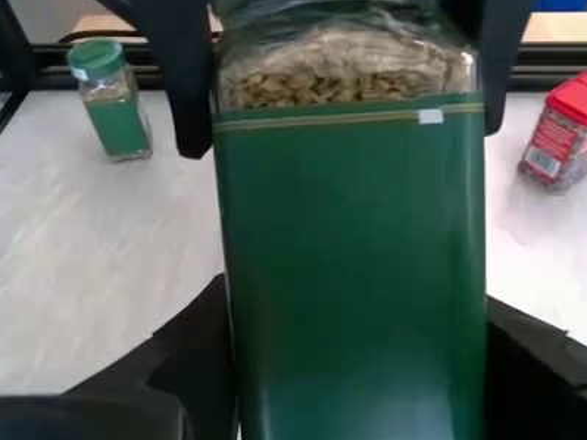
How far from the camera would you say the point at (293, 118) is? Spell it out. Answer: seven centimetres
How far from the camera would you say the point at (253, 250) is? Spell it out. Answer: seven centimetres
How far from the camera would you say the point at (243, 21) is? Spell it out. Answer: seven centimetres
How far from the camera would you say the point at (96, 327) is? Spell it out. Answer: thirty-six centimetres
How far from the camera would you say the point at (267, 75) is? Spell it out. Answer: seven centimetres
